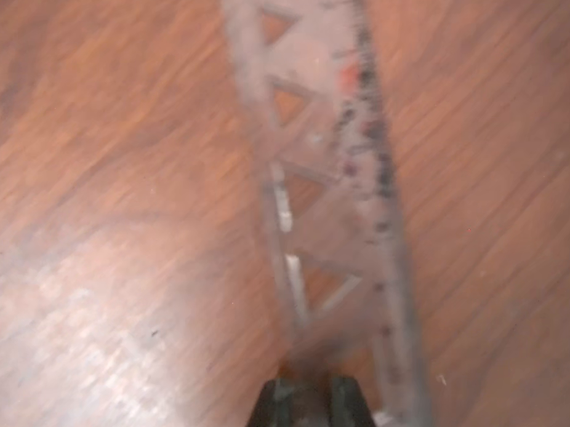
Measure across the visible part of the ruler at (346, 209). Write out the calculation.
Actual span ≈ 2.9 cm
Endpoints: (266, 224), (397, 201)
Span in pixels = √((397 - 266)² + (224 - 201)²) = 133 px
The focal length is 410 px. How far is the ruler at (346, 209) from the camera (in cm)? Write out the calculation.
Depth = focal length × actual span / span in pixels = 410 × 2.9 / 133 = 8.9 cm
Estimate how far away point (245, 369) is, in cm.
9.3
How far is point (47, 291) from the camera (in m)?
0.09
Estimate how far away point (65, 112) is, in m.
0.09
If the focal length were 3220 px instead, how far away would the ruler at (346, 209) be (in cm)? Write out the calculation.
Depth = focal length × actual span / span in pixels = 3220 × 2.9 / 133 = 70.2 cm
